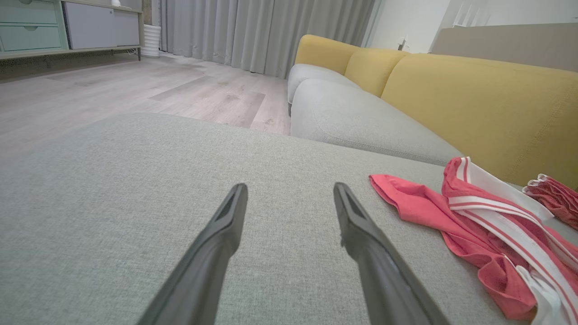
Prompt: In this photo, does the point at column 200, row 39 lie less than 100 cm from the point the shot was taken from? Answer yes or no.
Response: no

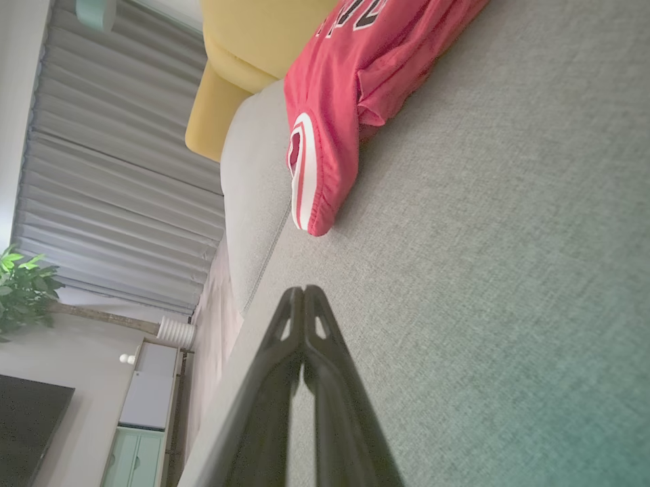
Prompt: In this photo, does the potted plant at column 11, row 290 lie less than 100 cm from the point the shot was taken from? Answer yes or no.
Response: no

